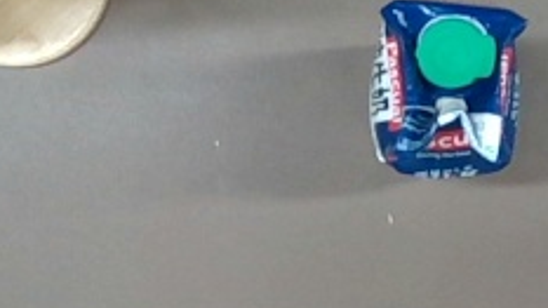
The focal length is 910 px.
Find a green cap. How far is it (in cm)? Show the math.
Location: (457, 50)
Edges: (415, 52), (495, 52)
Size in the image = 495 - 415 = 80 px
Physical size ≈ 3.6 cm
Distance = focal length · physical size / size in the image = 910 · 3.6 / 80 = 41.0 cm
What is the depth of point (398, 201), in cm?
61.1
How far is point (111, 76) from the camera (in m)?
0.61
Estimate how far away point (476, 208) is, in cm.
61.0
